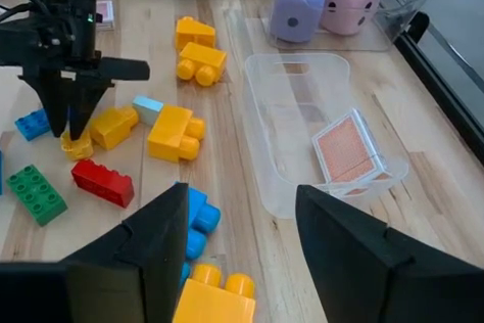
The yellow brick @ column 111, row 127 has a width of 4.1 cm.
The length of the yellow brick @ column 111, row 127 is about 6.1 cm.
